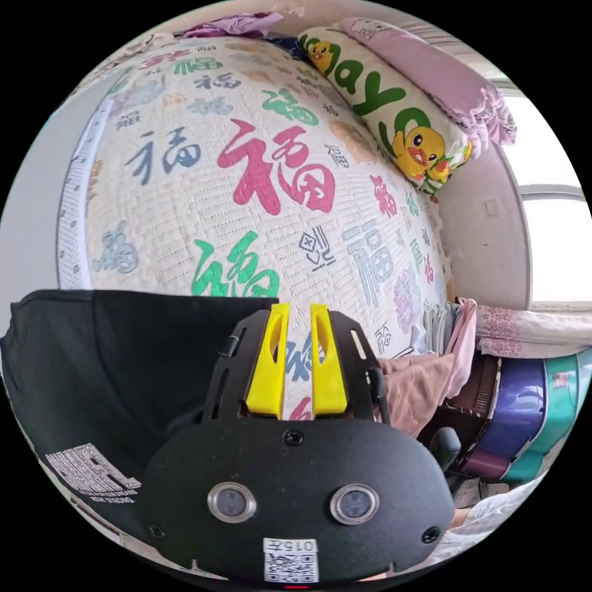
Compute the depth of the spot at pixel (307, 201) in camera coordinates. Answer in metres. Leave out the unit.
0.279
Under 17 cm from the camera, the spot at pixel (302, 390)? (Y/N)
N.
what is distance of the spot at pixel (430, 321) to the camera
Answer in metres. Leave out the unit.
0.531
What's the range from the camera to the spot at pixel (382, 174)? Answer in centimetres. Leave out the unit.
43.7
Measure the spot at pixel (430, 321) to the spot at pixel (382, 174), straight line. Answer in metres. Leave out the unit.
0.547
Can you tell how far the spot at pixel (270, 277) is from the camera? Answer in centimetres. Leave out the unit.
24.5
